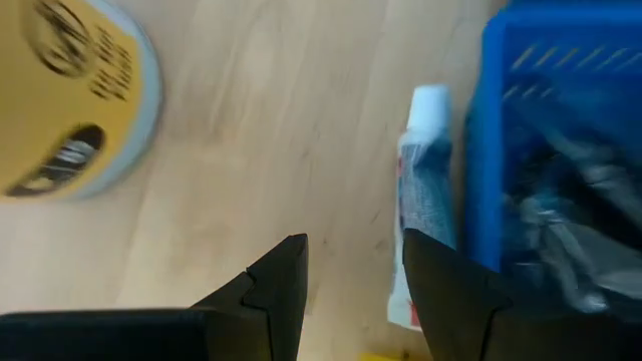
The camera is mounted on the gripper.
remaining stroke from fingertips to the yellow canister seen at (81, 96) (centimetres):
2.1
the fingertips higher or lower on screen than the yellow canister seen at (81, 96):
lower
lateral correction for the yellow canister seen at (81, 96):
left
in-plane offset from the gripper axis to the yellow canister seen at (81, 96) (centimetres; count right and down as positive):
(-9.6, -4.6)
